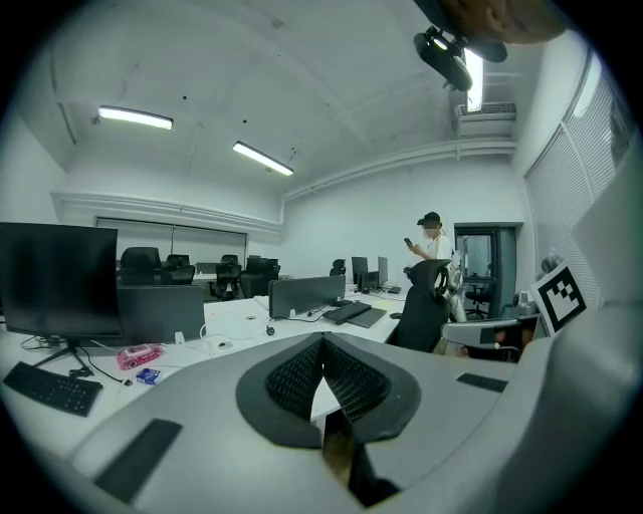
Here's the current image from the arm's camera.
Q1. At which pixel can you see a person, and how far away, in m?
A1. (435, 240), 1.38 metres

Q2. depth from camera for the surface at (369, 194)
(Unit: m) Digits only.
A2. 2.76

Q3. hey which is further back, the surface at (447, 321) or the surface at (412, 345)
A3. surface at (412, 345)

